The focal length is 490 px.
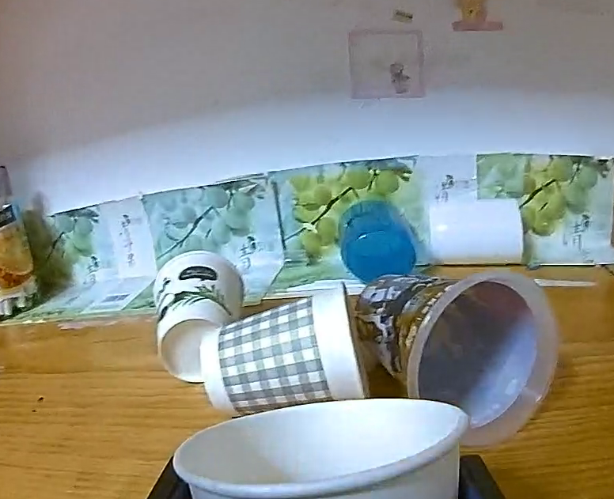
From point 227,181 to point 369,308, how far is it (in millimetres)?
291

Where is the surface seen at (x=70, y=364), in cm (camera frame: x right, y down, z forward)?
(-21.0, 9.4, 38.6)

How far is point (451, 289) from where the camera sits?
0.21m

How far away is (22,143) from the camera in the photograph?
0.56 meters

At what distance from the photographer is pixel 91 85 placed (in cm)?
52.3

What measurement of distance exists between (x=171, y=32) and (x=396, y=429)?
504 millimetres

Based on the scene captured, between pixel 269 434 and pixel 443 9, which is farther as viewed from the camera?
pixel 443 9

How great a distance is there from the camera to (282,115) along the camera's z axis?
1.652 feet

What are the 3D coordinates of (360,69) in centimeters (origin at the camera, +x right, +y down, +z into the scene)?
(5.2, -18.6, 47.6)

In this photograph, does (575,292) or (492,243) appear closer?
(575,292)

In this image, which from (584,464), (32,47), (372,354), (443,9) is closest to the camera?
(584,464)

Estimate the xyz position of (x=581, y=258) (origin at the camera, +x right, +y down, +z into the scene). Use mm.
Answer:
(287, -1, 458)

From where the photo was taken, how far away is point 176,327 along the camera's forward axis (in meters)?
0.31

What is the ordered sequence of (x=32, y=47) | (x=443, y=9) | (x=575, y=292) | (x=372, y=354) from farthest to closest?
(x=32, y=47)
(x=443, y=9)
(x=575, y=292)
(x=372, y=354)

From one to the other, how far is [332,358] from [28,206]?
530mm

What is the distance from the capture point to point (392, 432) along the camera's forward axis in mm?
120

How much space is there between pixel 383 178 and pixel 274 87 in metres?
0.15

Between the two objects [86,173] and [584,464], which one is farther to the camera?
[86,173]

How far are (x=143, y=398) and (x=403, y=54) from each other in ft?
1.30

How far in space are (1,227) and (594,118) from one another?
0.68 meters

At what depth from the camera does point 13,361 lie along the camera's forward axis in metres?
0.41

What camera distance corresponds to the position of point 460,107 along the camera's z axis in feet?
1.54

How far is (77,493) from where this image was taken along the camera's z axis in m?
0.23
